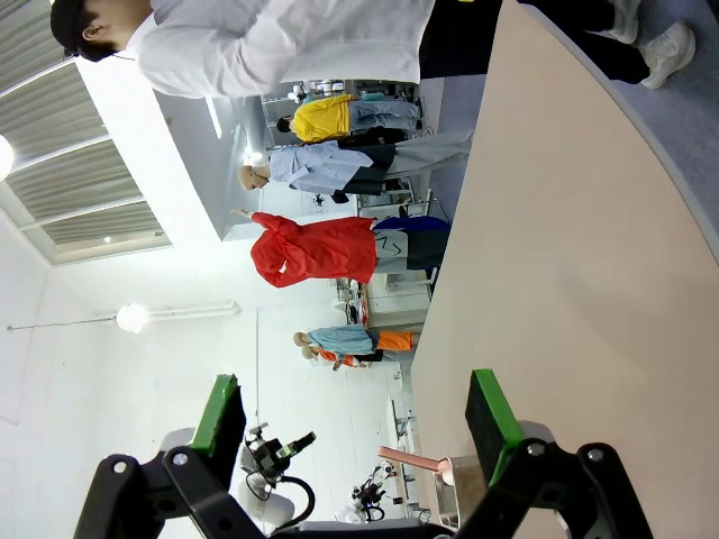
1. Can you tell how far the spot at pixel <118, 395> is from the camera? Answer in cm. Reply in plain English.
The z-distance from the camera to the spot at pixel <118, 395> is 486.6 cm.
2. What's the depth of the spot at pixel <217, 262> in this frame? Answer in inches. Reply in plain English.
The spot at pixel <217, 262> is at a depth of 194.3 in.
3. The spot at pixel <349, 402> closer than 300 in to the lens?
Yep.
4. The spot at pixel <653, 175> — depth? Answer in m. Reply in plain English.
The spot at pixel <653, 175> sits 0.197 m from the camera.
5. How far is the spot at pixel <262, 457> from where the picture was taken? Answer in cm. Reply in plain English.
The spot at pixel <262, 457> appears at a camera distance of 96.0 cm.
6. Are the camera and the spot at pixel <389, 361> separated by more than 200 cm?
Yep.
